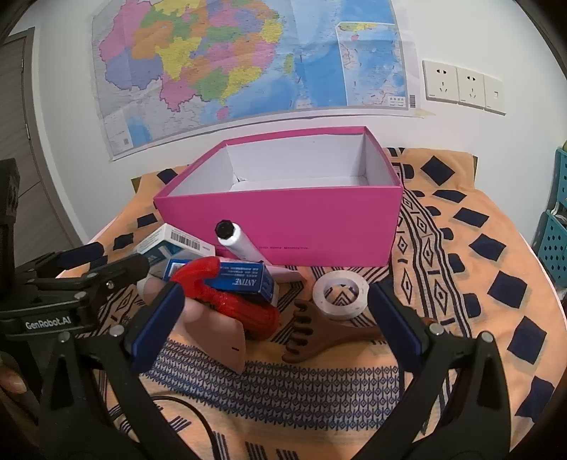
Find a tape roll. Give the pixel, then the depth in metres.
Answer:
(340, 294), 0.216 metres

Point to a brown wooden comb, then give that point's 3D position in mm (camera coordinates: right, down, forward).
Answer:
(319, 336), at (39, 100, 169)

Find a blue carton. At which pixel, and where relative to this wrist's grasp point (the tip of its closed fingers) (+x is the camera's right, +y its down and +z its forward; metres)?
[237, 280], offset (-0.033, 0.013, 0.051)

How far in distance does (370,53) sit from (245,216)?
0.397 meters

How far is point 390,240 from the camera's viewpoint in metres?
0.208

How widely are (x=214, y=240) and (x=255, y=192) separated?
9.7cm

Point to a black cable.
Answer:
(184, 403)

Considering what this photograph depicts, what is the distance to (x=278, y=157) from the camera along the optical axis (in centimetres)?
43.2

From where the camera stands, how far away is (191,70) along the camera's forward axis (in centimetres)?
40.1

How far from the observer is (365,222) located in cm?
20.1

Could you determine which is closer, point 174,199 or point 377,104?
point 174,199

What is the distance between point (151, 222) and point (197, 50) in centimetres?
42.0

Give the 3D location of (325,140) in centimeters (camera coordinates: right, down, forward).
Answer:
(9.6, -15.6, 38.7)

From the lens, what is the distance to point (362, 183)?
0.389 meters

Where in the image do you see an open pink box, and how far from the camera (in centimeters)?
(301, 226), 22.3 centimeters

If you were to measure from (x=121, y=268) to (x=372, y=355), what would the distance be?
20.6 centimetres

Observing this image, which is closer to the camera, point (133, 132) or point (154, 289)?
point (154, 289)

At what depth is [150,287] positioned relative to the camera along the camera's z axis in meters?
0.211

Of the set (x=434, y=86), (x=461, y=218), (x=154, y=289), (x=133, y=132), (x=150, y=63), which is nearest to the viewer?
(x=154, y=289)

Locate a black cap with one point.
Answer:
(224,229)

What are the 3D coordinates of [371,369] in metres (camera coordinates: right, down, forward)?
(0.081, 0.123, 0.138)

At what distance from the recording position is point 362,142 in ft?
1.205

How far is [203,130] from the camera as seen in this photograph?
1.599 feet
